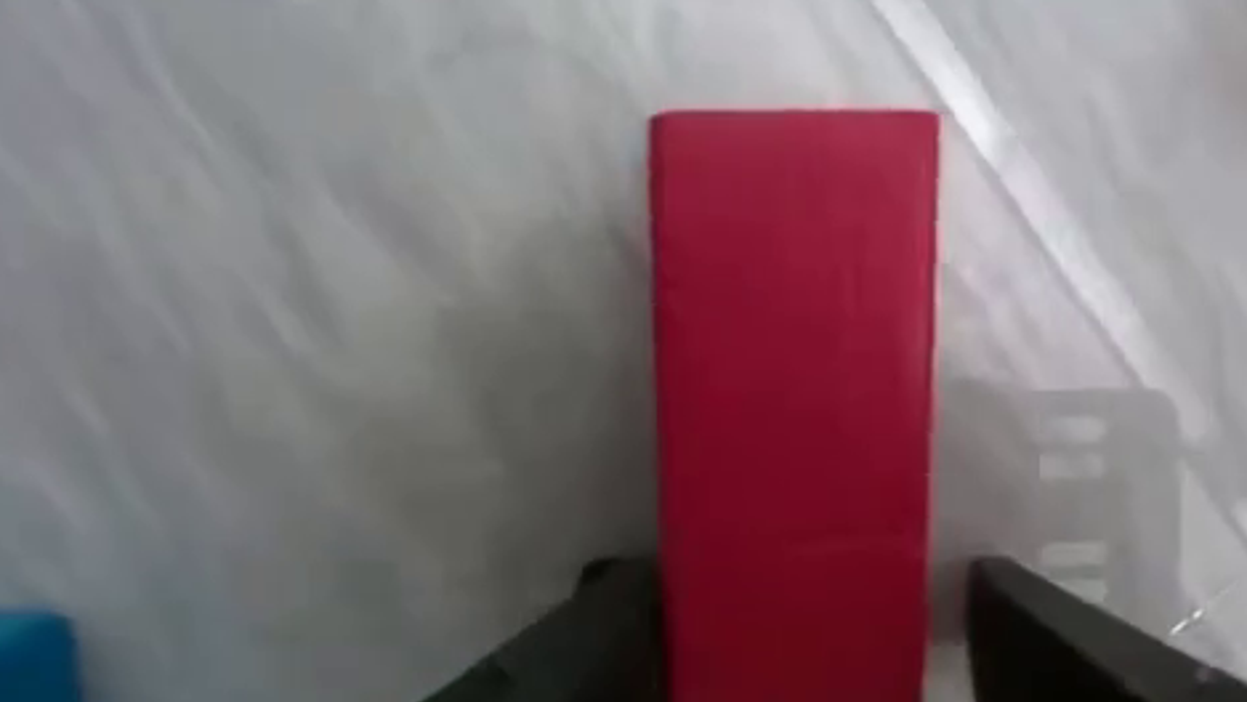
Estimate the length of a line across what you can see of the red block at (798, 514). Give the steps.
Actual span ≈ 2.5 cm
Opposite edges: (660, 514), (926, 514)
Span in pixels = 926 - 660 = 266 px
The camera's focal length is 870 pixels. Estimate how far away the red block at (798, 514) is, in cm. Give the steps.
Distance = focal length * actual span / span in pixels = 870 * 2.5 / 266 = 8.2 cm
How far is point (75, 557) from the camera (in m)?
0.101
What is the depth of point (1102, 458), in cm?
10.1
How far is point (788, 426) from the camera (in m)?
0.081
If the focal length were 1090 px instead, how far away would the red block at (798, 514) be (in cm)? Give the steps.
Distance = focal length * actual span / span in pixels = 1090 * 2.5 / 266 = 10.2 cm
